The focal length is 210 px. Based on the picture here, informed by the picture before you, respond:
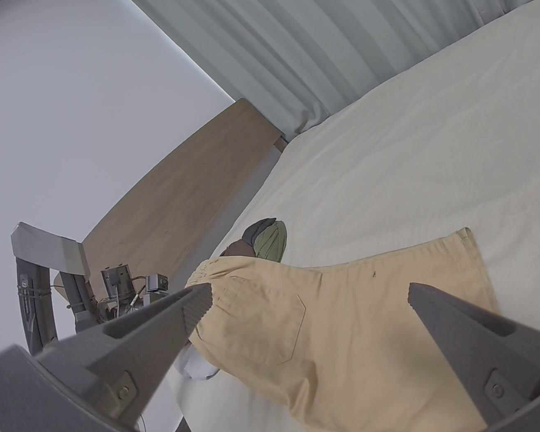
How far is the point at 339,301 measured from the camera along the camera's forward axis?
0.310 meters

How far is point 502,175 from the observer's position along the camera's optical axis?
0.610 ft

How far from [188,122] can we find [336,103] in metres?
0.910

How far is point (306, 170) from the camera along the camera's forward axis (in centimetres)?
83.0

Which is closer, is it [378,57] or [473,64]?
[473,64]

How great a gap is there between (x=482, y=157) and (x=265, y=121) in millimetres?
1351

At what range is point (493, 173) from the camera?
202mm

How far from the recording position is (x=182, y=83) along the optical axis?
121.9 centimetres

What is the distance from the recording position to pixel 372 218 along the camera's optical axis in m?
0.375

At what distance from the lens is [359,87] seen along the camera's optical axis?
96.3 centimetres

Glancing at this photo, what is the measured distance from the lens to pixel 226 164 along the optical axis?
1.203m

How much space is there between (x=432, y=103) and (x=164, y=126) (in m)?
1.284

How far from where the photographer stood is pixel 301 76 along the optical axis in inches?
42.14

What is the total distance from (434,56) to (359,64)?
0.393 m

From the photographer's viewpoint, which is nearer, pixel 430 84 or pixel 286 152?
pixel 430 84

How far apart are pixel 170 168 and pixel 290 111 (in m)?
0.799

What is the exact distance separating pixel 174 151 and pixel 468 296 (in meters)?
1.222

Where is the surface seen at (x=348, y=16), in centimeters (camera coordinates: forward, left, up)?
(69.5, -33.7, 93.1)

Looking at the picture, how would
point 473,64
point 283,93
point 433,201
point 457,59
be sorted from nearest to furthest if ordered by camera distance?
point 433,201, point 473,64, point 457,59, point 283,93

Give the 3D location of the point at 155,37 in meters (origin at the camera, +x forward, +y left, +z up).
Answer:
(1.133, 0.878, 1.193)

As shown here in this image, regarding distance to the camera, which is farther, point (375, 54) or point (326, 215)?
point (375, 54)

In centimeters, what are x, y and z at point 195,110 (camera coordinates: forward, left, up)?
(123.7, 49.1, 63.7)

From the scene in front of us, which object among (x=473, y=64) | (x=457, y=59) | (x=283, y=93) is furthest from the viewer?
(x=283, y=93)
